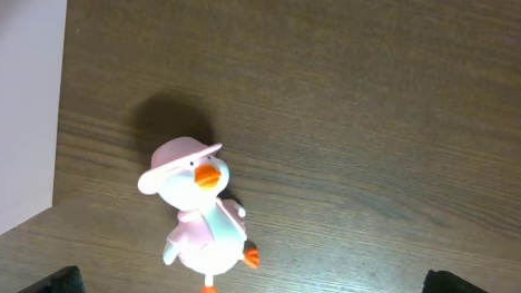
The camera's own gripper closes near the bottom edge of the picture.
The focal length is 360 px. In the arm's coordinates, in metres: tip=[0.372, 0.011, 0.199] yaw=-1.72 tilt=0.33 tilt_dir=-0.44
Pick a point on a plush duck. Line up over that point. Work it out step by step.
Plush duck: at (186, 176)
Spot straight below the gripper: (234, 169)
Offset right in the image ≈ -0.034 m
Offset up in the image ≈ 0.003 m
Image right, in the arm's axes = (cos(yaw), sin(yaw)) = (cos(-1.72), sin(-1.72)) = (-0.149, -0.989)
Image up, in the arm's axes = (-sin(yaw), cos(yaw)) = (0.989, -0.149)
Move = offset right × image right + offset up × image up = -0.034 × (-0.149, -0.989) + 0.003 × (0.989, -0.149) = (0.008, 0.033) m
New position = tip + move = (0.372, 0.011) + (0.008, 0.033) = (0.380, 0.044) m
Length of the move = √(0.008² + 0.033²) = 0.034 m
Lined up before the move (within 0.02 m)? 0.034 ≥ 0.02, so no
